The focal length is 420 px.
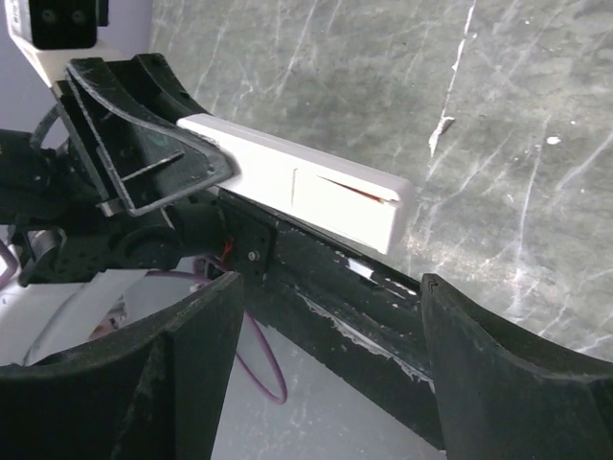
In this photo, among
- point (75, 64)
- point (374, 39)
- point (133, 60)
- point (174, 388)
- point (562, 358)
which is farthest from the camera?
point (374, 39)

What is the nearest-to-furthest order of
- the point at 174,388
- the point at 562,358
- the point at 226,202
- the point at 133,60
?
the point at 562,358, the point at 174,388, the point at 133,60, the point at 226,202

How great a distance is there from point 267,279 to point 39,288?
211mm

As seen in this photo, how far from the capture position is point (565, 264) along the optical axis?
0.260m

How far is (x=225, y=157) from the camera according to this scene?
0.793ft

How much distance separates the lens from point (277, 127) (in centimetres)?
45.0

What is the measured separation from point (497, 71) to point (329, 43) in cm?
17.0

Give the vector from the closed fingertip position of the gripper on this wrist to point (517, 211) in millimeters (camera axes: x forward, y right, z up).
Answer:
(130, 140, 31)

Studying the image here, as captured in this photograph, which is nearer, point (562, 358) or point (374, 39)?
point (562, 358)

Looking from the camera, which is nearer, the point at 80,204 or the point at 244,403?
the point at 80,204

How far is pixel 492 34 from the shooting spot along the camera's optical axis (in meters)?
0.281

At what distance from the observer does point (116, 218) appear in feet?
1.312

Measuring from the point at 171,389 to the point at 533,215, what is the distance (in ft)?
0.859

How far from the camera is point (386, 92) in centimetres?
34.9

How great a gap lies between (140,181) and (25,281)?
0.186 m

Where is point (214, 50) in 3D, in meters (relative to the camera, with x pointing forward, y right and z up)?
(0.522, -0.112, 0.221)

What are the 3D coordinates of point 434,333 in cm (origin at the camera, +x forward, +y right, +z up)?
(11.9, 3.8, -3.0)

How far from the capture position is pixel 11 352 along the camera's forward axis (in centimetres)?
43.8

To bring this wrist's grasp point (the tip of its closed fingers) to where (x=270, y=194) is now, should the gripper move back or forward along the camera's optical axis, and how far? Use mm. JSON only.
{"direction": "forward", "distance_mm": 88}

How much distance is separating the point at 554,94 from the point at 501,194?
2.89 inches

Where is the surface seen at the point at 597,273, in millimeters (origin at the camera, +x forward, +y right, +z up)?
(247, 185, -28)

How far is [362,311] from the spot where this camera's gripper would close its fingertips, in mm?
248

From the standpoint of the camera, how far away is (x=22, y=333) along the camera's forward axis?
0.429 meters

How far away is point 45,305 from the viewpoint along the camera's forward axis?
1.360 ft

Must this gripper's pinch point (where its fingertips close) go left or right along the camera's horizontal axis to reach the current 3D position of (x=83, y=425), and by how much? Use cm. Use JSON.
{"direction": "left", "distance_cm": 4.0}

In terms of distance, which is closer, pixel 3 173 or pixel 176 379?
pixel 176 379

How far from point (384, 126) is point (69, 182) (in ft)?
0.829
